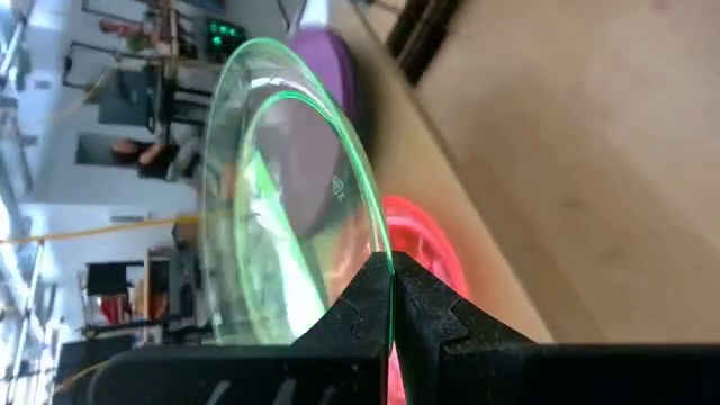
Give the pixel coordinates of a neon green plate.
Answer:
[271,203]

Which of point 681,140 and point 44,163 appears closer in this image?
point 681,140

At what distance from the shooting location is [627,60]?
0.28 m

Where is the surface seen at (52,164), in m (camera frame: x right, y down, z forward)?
(-2.973, -0.393, 3.452)

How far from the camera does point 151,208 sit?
3934 mm

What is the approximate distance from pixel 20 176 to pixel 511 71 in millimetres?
4469

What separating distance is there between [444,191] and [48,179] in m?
4.45

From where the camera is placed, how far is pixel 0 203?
3.28m

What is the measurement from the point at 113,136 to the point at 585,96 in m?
4.37

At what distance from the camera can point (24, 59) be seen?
327.8 cm

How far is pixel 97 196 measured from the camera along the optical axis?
366.6 cm

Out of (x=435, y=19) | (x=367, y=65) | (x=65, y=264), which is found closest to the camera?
(x=367, y=65)

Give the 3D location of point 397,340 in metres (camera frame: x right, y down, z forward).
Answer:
(0.009, 0.034, 0.093)

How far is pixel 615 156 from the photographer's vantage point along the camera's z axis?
0.28 meters

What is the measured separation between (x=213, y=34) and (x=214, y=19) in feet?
0.53

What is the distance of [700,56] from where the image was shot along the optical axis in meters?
0.24

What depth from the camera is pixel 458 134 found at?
428 mm

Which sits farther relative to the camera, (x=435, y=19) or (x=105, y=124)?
(x=105, y=124)
